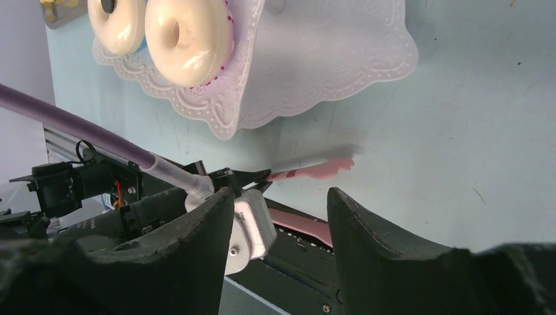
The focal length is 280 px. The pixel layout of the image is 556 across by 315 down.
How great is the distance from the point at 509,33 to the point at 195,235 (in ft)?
0.88

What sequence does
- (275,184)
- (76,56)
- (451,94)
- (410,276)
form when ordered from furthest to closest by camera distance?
(76,56), (275,184), (451,94), (410,276)

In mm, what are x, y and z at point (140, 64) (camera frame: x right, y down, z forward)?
(-119, -80, 240)

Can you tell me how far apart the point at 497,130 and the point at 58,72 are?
0.78 m

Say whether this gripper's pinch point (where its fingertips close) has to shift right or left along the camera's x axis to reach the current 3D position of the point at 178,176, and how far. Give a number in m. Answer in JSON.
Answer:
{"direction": "left", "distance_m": 0.071}

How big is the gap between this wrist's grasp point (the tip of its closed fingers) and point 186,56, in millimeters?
101

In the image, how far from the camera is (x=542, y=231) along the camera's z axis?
0.23 metres

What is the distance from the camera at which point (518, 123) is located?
222 millimetres

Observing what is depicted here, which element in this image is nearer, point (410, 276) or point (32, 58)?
point (410, 276)

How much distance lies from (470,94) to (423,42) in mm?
59

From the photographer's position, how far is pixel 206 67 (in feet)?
0.58

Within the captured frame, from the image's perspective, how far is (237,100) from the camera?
0.608ft

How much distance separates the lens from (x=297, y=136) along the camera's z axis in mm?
330

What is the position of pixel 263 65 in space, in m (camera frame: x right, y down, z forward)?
(-0.020, -0.107, 0.330)

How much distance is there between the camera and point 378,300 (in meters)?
0.07

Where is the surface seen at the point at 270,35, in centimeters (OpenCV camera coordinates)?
(-1.1, -13.8, 31.8)

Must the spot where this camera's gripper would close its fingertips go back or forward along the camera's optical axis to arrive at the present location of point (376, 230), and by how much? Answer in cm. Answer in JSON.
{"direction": "back", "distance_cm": 6.3}

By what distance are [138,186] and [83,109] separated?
0.23 m

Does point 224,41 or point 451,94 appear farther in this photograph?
point 451,94

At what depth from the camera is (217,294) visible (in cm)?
11.3

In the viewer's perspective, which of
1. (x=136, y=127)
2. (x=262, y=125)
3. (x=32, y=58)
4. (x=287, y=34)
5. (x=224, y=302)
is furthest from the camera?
(x=32, y=58)

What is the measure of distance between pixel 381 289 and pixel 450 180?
23.0 cm

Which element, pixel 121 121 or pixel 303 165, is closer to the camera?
pixel 303 165

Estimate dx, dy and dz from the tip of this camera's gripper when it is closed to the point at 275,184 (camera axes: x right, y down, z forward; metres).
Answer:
(-0.006, 0.016, 0.212)

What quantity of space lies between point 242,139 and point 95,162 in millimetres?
382

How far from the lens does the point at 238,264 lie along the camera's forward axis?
179 mm

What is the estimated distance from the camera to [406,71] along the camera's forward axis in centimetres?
25.1
